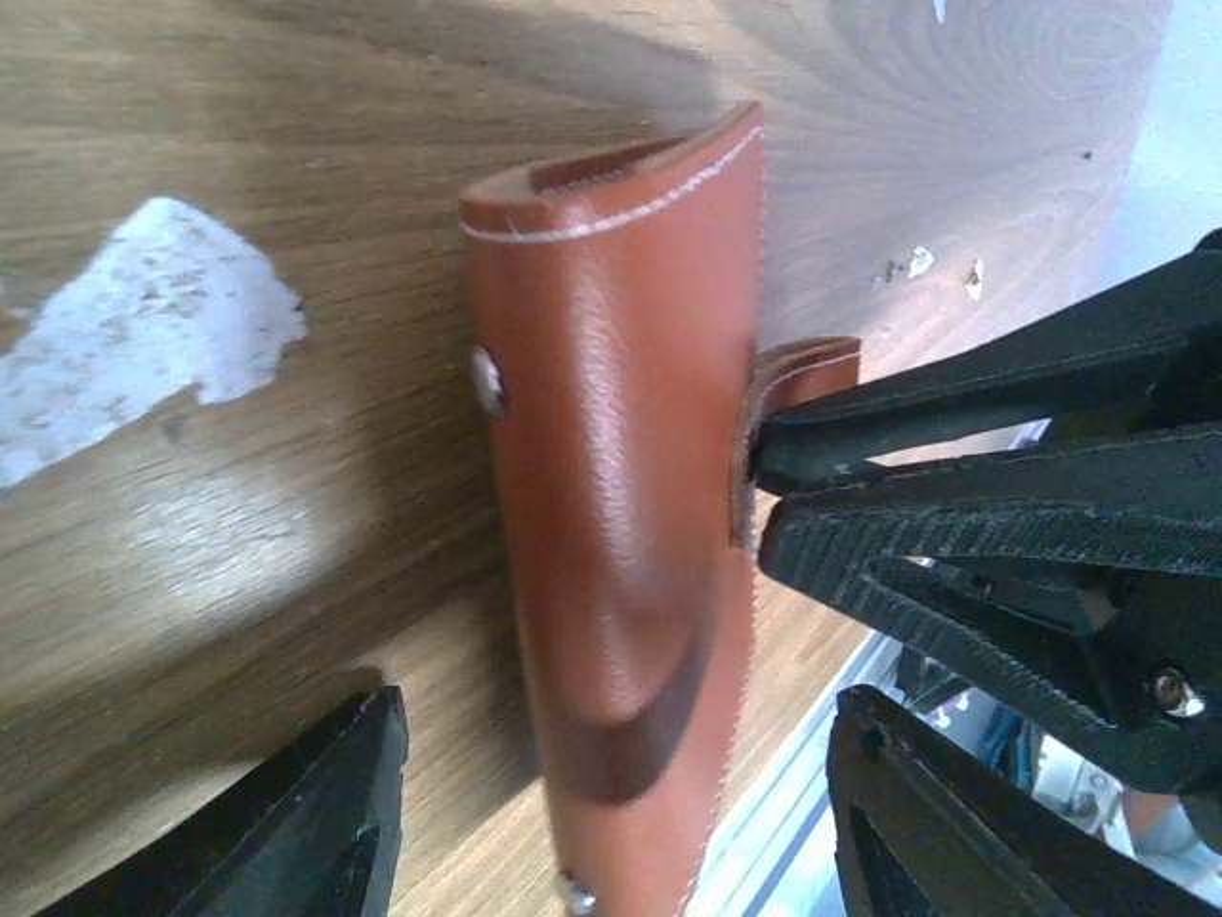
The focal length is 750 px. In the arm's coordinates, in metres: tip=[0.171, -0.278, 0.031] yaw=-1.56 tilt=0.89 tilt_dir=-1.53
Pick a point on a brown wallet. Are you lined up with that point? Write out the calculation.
Brown wallet: at (625, 390)
Where the gripper would land if lowered vertically: (614, 735)
Offset right in the picture ≈ 0.000 m
Offset up in the picture ≈ 0.046 m
Picture right, in the arm's axes = (cos(yaw), sin(yaw)) = (cos(-1.56), sin(-1.56)) = (0.011, -1.000)
Picture up, in the arm's axes = (-sin(yaw), cos(yaw)) = (1.000, 0.011)
Move = offset right × picture right + offset up × picture up = 0.000 × (0.011, -1.000) + 0.046 × (1.000, 0.011) = (0.046, 0.001) m
Goal = tip + move = (0.171, -0.278) + (0.046, 0.001) = (0.217, -0.277) m
Length of the move = √(0.046² + 0.001²) = 0.046 m
Lined up (within 0.02 m)? 0.046 ≥ 0.02, so no
